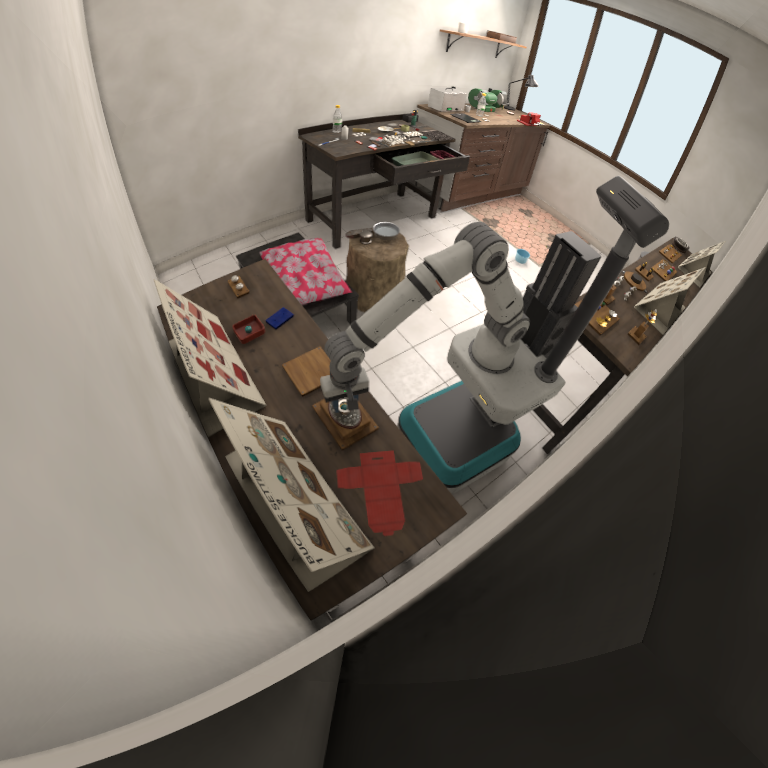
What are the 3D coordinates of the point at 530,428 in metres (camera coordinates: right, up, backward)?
(0.820, -0.249, -2.020)

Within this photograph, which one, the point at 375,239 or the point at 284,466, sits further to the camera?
the point at 375,239

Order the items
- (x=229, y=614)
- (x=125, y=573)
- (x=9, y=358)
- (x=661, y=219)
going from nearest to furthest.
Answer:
(x=9, y=358) < (x=125, y=573) < (x=229, y=614) < (x=661, y=219)

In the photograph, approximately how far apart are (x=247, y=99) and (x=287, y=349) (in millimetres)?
2017

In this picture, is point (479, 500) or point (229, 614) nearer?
point (229, 614)

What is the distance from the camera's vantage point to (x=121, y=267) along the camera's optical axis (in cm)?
67.1

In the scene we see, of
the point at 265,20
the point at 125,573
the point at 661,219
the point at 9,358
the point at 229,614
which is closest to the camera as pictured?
the point at 9,358

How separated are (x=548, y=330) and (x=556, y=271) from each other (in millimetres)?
209

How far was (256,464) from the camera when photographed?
724mm

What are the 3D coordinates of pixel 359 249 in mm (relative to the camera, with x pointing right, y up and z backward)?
(-142, 777, -2110)

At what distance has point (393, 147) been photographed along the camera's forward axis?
2276 millimetres

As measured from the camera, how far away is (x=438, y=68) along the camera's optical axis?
8.078 feet

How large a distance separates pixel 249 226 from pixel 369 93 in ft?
4.73

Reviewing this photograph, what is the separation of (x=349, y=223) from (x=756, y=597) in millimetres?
3263

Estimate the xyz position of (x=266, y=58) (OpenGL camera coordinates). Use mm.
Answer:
(-761, 2107, -1755)

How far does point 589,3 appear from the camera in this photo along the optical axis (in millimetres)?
1738

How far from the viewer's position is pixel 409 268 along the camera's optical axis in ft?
8.85

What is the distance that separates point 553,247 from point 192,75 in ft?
7.53

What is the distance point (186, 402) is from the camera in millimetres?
925

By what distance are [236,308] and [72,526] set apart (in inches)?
49.17

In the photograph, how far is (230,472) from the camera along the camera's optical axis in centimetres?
93.9

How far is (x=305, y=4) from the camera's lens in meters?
1.55
